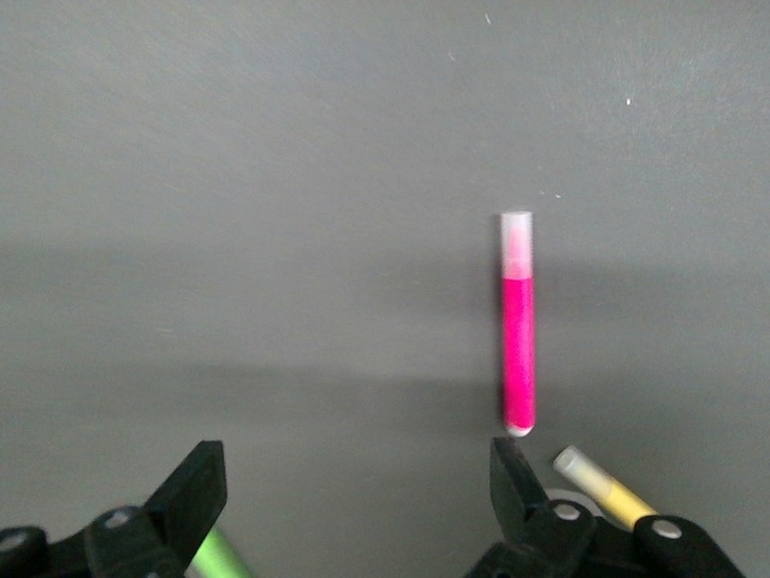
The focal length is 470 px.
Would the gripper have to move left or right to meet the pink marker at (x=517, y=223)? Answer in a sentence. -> To bring the tool in line with the pink marker, nudge it right.
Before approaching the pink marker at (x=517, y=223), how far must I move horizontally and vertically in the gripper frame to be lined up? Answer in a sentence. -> To center the pink marker at (x=517, y=223) on the tool axis, the gripper moves 8.1cm right and 9.3cm up.
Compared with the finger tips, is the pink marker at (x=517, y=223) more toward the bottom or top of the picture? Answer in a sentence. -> The pink marker at (x=517, y=223) is nearer the top of the picture than the finger tips.
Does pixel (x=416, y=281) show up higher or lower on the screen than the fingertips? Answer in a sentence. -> In the picture, pixel (x=416, y=281) appears higher than the fingertips.
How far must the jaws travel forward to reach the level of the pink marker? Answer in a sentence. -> The along-axis distance from the fingertips to the pink marker works out to 9.9cm.
